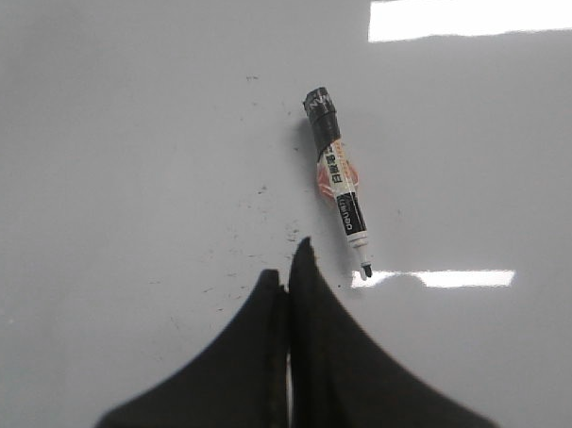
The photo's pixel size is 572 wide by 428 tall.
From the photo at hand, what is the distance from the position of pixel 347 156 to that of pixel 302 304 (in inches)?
10.23

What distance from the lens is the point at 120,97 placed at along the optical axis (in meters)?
0.370

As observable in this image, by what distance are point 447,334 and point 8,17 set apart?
1.408ft

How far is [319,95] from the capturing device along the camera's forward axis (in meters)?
0.326

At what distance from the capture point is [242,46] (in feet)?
1.215

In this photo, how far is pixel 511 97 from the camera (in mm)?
345

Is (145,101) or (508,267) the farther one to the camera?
(145,101)

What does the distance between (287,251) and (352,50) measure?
166mm

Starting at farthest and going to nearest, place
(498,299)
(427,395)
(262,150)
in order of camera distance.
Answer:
1. (262,150)
2. (498,299)
3. (427,395)

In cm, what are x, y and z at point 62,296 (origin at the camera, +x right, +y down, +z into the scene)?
(-16.1, 5.9, 34.3)

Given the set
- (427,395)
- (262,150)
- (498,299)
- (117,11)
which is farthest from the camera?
(117,11)

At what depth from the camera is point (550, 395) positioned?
0.305 meters

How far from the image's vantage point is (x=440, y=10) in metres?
0.362

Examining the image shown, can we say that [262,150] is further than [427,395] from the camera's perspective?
Yes

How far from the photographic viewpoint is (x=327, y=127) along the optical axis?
324 mm

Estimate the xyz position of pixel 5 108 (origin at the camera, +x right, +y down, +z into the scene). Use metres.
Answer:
(-0.224, -0.084, 0.376)

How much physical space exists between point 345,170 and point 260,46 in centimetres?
13.1

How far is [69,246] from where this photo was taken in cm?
35.0

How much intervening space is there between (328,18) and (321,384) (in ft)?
1.148

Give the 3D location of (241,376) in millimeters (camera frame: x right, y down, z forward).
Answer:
(-7, 24, 69)

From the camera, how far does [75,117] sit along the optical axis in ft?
1.212

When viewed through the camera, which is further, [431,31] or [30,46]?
[30,46]

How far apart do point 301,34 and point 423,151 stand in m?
0.134
